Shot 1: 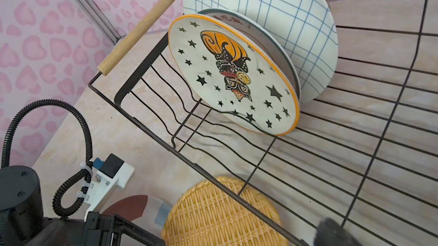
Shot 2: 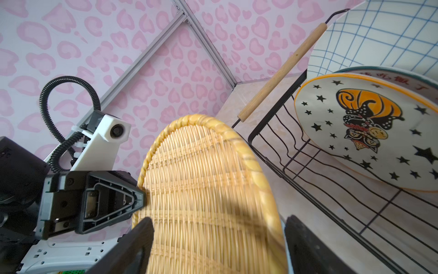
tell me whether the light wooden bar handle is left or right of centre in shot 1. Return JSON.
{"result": "left"}

